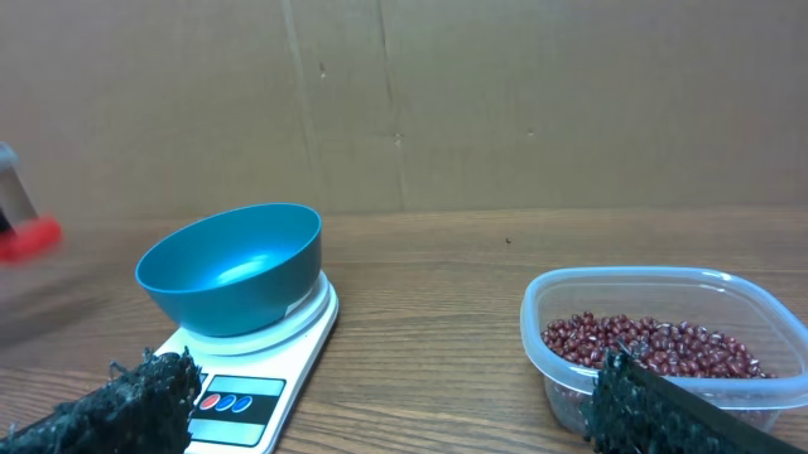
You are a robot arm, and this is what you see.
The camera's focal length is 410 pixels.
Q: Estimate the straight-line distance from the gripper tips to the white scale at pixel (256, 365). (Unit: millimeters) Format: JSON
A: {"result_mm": 287}
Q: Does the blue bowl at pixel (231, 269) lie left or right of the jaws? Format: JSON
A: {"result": "left"}
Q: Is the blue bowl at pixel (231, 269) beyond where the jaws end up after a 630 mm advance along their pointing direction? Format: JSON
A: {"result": false}
